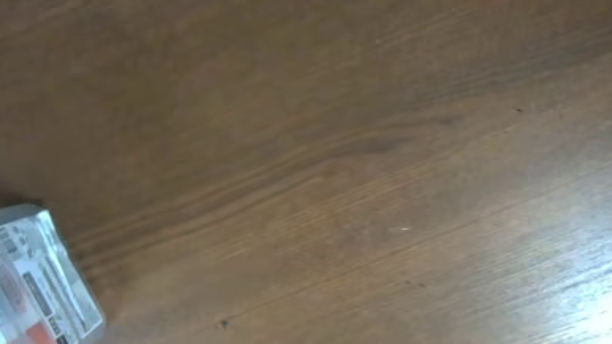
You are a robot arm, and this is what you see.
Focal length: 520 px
(1) In this picture, how far from the camera is the spot at x=490, y=251?
a) 14.6 inches b) 9.7 inches c) 21.8 inches d) 6.5 inches
Solution: a
(2) Find the distance between the spot at x=381, y=336 and the spot at x=490, y=251.
a) 1.4 inches b) 4.2 inches c) 2.4 inches
Solution: b
(3) I'd like the distance from the camera to the spot at x=381, y=336.
a) 15.3 inches b) 8.5 inches
Solution: a
